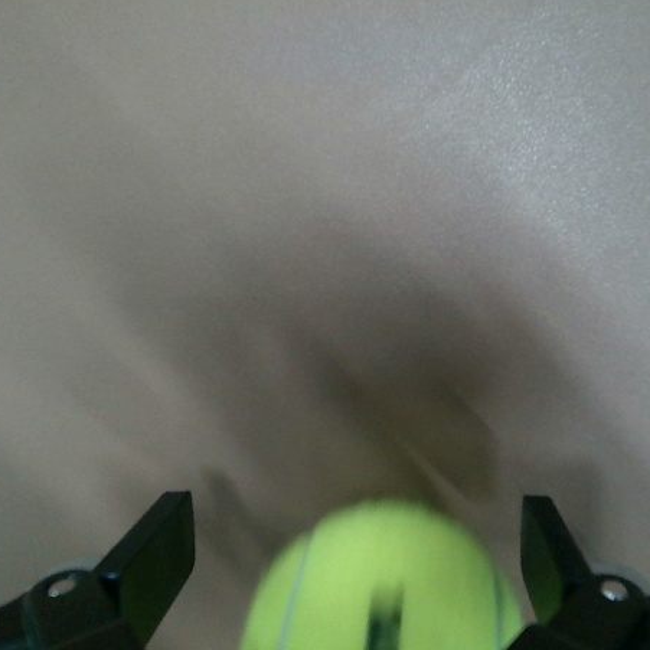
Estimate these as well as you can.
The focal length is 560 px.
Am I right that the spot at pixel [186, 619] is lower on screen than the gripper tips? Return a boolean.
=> True
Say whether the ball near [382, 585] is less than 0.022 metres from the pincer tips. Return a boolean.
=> False
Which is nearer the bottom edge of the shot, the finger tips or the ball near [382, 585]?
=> The ball near [382, 585]
